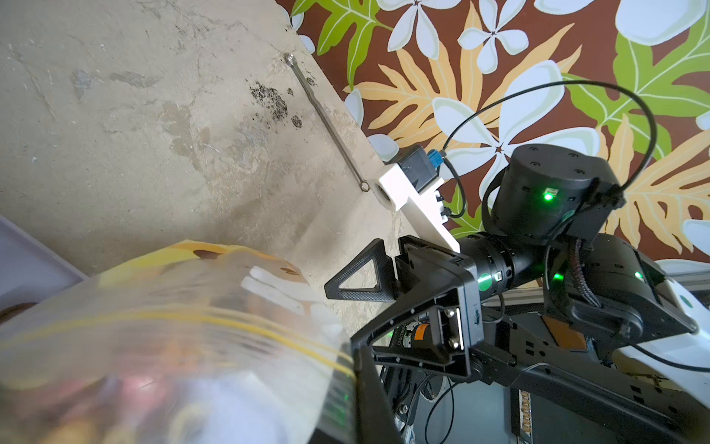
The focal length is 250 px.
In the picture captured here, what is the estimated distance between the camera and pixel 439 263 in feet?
0.585

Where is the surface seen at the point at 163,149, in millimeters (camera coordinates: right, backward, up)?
(-189, -247, 65)

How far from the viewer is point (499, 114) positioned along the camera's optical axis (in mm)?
437

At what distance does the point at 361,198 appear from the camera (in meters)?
0.440

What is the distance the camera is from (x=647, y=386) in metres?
0.276

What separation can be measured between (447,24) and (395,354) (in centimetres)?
45.9

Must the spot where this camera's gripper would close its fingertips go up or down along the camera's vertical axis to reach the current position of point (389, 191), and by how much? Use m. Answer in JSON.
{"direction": "up", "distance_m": 0.070}

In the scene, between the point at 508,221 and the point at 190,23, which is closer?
the point at 508,221

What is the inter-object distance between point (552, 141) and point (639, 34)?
0.147 metres

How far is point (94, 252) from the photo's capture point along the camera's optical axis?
0.636 ft

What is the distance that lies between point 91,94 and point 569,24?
560 mm

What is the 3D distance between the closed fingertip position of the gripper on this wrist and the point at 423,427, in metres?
0.402

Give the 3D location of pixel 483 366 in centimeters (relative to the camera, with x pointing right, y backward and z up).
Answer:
(16.6, -31.6, -17.5)

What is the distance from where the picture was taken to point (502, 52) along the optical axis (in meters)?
0.388

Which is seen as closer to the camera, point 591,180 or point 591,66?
point 591,180

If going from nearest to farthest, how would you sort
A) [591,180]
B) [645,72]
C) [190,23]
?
[591,180] → [190,23] → [645,72]

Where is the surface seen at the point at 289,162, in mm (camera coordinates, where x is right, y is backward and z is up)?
(-90, -351, 75)

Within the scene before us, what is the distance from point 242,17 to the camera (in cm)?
36.3

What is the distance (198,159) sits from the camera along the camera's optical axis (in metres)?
0.268

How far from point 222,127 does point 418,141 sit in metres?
0.380

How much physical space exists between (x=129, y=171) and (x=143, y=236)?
0.057 m

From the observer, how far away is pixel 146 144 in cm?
23.8

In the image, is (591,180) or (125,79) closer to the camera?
(591,180)

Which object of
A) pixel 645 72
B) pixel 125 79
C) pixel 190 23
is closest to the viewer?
pixel 125 79

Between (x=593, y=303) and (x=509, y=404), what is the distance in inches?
23.24

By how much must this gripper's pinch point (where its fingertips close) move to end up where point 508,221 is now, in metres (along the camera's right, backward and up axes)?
(0.129, -0.112, 0.049)

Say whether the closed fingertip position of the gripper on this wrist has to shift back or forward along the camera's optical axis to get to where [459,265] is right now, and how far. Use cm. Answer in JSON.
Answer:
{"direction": "forward", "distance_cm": 7.9}
